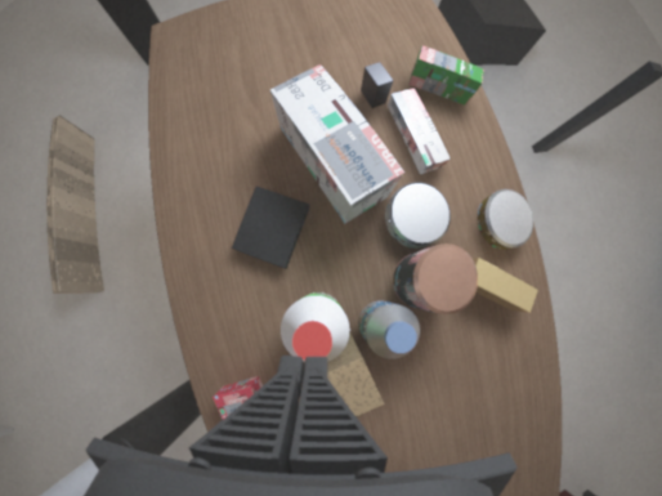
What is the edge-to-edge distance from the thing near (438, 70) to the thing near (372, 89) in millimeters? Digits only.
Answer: 53
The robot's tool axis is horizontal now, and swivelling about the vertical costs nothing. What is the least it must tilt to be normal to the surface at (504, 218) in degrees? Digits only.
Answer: 90
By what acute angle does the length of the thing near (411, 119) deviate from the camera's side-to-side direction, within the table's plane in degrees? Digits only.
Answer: 70
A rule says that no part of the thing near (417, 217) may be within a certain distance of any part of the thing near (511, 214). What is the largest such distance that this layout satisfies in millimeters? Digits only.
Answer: 54
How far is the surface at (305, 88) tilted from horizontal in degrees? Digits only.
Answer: 0
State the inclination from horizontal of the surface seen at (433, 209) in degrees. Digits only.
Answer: 0
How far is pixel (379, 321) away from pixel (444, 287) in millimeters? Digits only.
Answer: 76
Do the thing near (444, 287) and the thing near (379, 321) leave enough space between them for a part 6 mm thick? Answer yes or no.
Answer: Yes.
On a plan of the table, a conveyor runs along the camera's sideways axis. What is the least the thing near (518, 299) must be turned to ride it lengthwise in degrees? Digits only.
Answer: 25
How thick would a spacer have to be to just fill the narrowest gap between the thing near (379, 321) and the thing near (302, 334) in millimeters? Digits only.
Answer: 21
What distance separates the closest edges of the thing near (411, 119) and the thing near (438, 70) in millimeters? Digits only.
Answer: 30
